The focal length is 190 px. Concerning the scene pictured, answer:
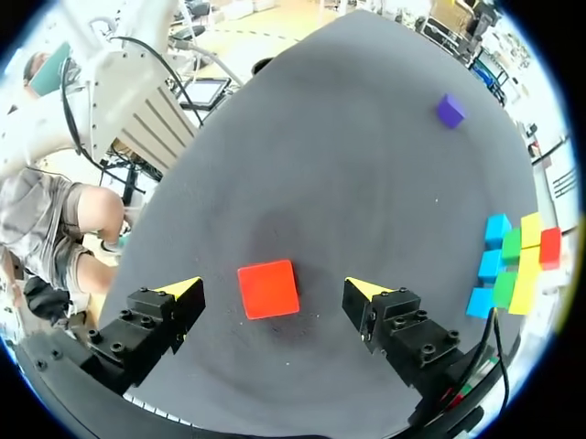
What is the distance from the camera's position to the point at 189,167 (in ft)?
0.482

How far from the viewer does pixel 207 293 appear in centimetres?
12.5

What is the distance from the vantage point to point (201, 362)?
0.368ft

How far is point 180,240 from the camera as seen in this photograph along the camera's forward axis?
134 millimetres

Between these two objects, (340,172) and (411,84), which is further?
(411,84)

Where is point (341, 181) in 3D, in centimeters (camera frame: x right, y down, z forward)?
(4.5, -2.4, 13.7)

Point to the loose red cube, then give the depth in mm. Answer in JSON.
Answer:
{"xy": [267, 289], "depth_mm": 95}

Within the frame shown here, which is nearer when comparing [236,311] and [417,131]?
[236,311]

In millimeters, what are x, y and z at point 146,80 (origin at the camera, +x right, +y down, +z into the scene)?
(-262, -261, 238)

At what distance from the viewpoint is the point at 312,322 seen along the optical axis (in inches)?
4.62

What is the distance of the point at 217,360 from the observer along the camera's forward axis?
113 mm

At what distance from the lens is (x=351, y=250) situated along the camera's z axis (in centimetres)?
12.7

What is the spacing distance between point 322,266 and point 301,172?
69 mm

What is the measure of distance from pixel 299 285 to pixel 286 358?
0.059m

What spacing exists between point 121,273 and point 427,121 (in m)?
0.349

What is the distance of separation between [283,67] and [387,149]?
143mm

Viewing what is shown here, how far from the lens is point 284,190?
138 mm

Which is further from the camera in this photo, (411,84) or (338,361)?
(411,84)
